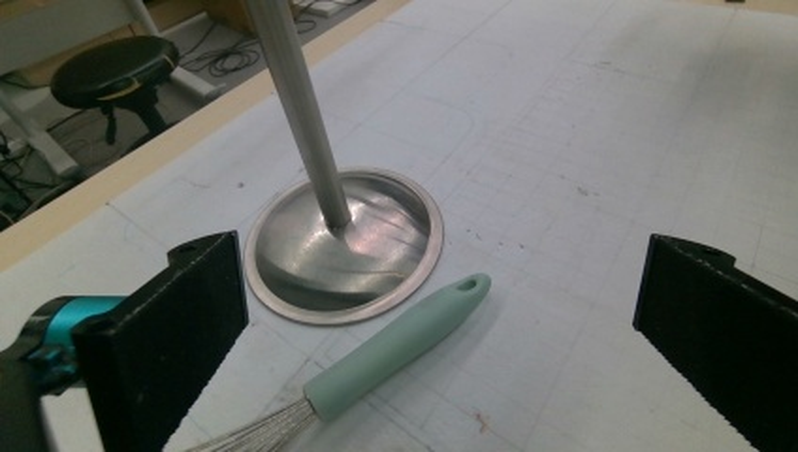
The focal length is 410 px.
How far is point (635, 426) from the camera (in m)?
0.201
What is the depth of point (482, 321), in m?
0.248
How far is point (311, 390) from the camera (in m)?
0.205
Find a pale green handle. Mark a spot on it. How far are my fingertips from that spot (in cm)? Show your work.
Where the fingertips would meet: pixel (436, 249), depth ≈ 11.2 cm
Pale green handle: pixel (435, 315), depth ≈ 23.2 cm
Forward = object depth - fingertip depth = 23.2 - 11.2 = 12.0 cm
Right of the fingertips ≈ 1.1 cm
Down from the fingertips ≈ 4.5 cm
Distance = √(forward² + right² + down²) = √(12.0² + 1.1² + 4.5²) = 12.9 cm
